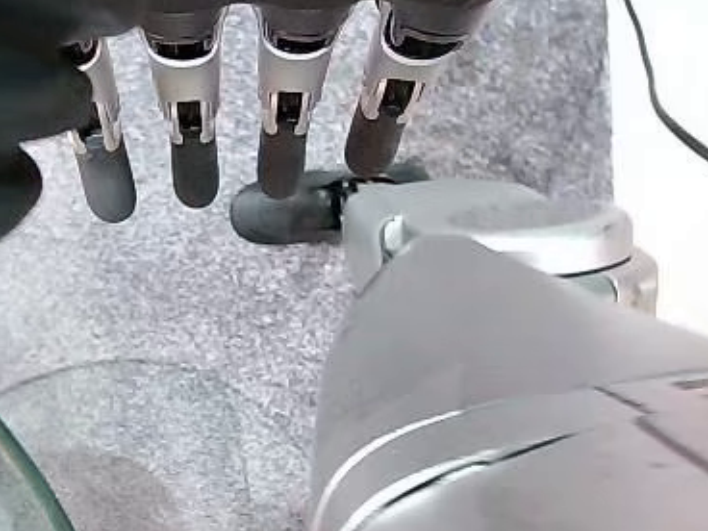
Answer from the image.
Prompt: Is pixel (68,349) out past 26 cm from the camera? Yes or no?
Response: Yes

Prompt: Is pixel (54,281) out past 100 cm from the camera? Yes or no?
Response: No

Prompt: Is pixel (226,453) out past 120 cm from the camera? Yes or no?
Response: No

